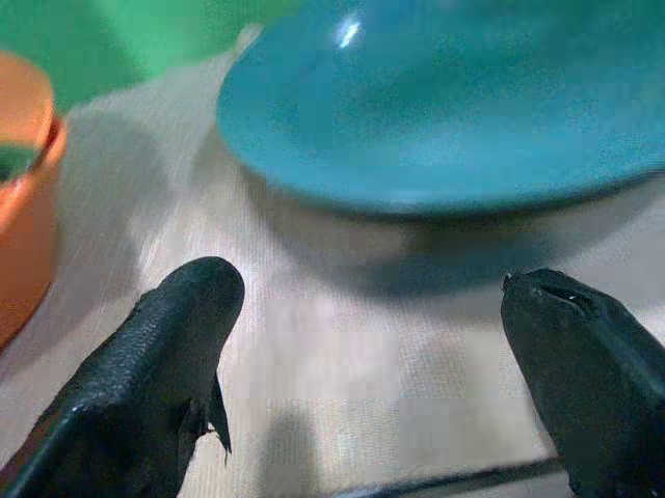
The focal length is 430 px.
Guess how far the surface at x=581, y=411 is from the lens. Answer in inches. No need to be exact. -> 3
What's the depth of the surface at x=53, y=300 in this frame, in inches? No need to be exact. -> 7
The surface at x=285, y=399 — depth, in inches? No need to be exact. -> 5
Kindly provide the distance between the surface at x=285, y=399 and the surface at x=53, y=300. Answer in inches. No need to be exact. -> 5
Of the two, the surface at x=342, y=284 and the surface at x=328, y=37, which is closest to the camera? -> surface at x=342, y=284
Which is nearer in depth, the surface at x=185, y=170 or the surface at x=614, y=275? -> surface at x=614, y=275
